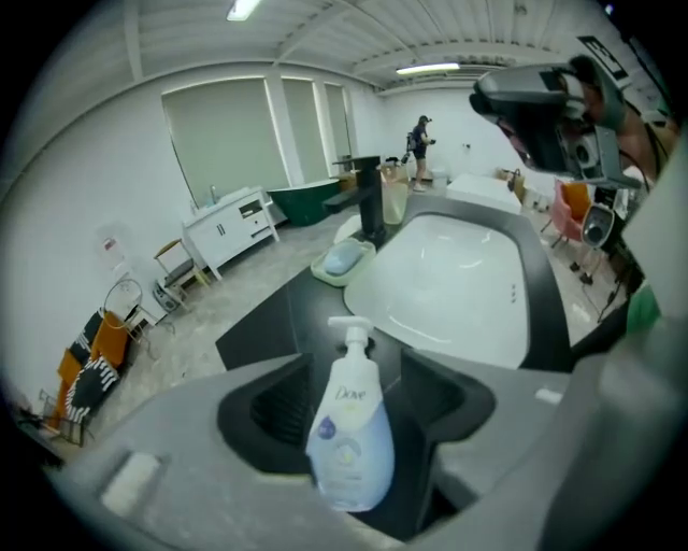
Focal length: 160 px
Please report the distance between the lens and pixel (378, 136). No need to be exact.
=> 3.7 metres
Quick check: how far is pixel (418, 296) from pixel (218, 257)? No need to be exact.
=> 2.1 metres
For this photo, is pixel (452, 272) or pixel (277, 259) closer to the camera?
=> Pixel (452, 272)
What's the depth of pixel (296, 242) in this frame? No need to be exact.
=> 2.1 metres
